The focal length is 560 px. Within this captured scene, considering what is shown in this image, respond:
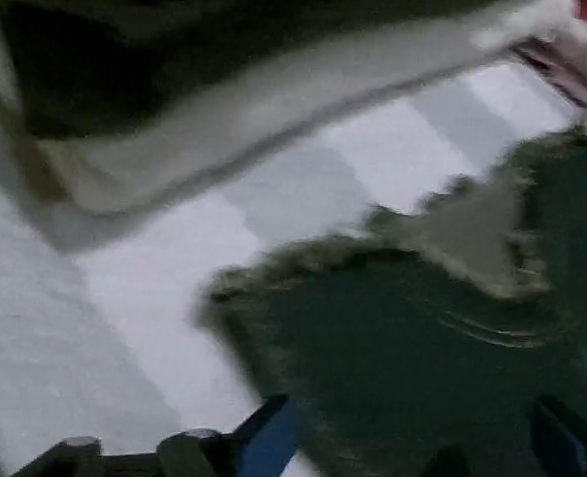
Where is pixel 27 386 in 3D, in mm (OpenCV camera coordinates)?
(-84, 43, 155)

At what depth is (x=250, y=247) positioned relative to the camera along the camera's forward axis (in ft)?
0.693

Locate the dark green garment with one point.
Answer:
(478, 354)

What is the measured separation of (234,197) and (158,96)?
0.209 feet

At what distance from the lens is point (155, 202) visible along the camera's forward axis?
20.8 centimetres

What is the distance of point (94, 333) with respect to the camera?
173 millimetres

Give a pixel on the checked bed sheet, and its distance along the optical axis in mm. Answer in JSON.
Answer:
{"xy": [51, 301], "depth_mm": 173}

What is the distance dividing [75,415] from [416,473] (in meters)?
0.111

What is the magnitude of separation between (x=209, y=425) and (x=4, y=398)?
0.218 feet

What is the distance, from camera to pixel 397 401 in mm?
182

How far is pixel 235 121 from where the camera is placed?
0.672 ft

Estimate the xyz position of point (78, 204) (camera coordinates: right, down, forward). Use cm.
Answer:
(-8.0, -1.3, 19.6)

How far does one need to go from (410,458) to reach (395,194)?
0.124 m

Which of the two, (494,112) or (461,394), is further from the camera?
(494,112)

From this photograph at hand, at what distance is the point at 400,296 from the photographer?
0.206 metres

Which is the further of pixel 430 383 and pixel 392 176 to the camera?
pixel 392 176

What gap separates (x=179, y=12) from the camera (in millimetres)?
151

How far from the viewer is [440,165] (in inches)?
10.83

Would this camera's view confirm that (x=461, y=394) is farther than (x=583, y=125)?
No
